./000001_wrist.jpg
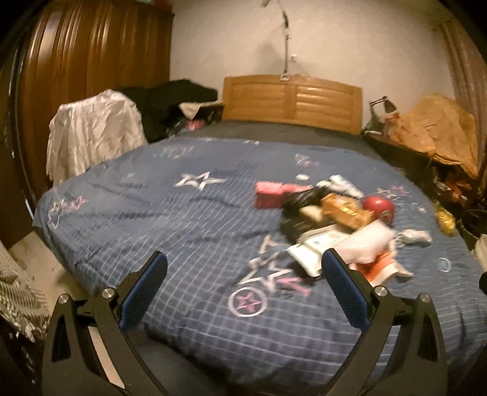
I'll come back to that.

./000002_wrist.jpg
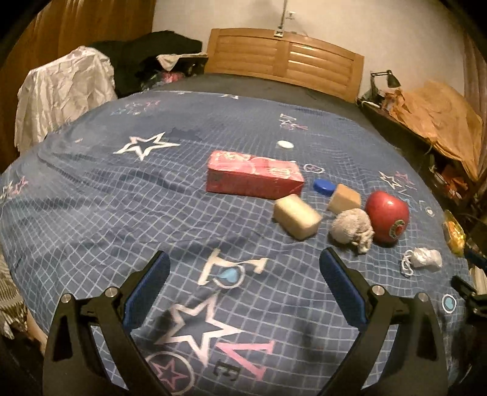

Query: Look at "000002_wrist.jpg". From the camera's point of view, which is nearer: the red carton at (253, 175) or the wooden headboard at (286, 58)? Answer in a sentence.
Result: Measured from the camera, the closer of the red carton at (253, 175) and the wooden headboard at (286, 58) is the red carton.
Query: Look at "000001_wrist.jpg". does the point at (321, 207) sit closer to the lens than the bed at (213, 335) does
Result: No
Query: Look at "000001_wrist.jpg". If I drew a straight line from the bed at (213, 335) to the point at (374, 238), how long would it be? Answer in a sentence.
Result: The distance of the bed at (213, 335) from the point at (374, 238) is about 24.1 cm.
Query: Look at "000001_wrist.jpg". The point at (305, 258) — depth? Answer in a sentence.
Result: Along the camera's viewing axis, the point at (305, 258) is 22.5 cm out.
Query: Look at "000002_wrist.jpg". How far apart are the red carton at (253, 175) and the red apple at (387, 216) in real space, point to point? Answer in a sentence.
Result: Measured point to point, the red carton at (253, 175) and the red apple at (387, 216) are 19.5 cm apart.
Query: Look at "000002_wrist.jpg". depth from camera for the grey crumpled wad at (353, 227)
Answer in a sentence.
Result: The grey crumpled wad at (353, 227) appears at a camera distance of 18.9 cm.
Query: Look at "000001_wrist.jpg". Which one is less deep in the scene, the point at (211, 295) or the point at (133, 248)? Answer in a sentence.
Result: For the point at (211, 295) versus the point at (133, 248), closer to the camera is the point at (211, 295).
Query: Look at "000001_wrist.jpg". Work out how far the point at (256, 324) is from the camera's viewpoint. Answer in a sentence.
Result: The point at (256, 324) lies at roughly 17.3 cm from the camera.
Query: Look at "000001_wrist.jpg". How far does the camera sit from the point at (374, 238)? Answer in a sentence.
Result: The image puts the point at (374, 238) at a depth of 21.2 cm.
